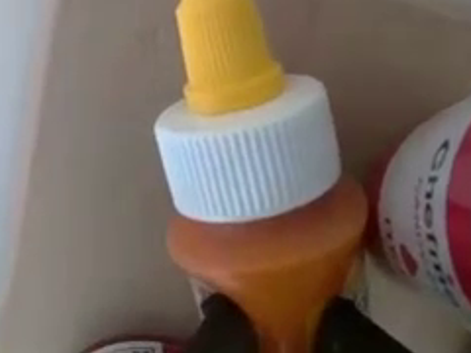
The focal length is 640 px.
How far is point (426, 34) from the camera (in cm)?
10.6
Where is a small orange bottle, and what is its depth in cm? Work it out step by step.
Pixel: (265, 226)
Opposite edges: (192, 277), (366, 211)
Size in pixels = sqrt((366 - 192)**2 + (277 - 211)**2) = 186 px
Physical size ~ 2.9 cm
Depth = focal length * physical size / size in pixels = 640 * 2.9 / 186 = 10.0 cm
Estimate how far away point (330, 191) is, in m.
0.100
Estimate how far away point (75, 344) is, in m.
0.130
